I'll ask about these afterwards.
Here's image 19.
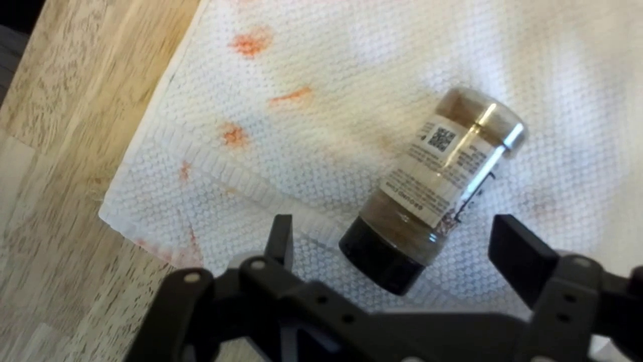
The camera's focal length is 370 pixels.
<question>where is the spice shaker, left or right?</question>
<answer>Right.</answer>
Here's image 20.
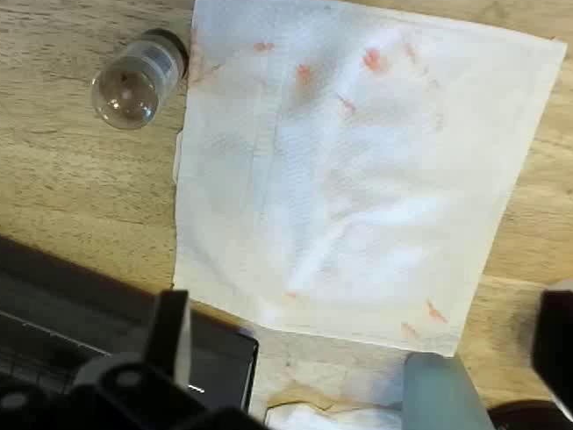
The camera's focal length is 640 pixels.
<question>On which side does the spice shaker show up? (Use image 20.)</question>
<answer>Left.</answer>
